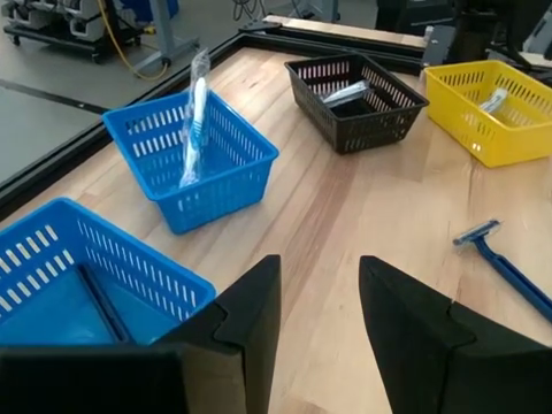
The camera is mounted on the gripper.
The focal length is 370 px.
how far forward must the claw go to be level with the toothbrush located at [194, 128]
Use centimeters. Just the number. 27.1
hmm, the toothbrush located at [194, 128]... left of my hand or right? left
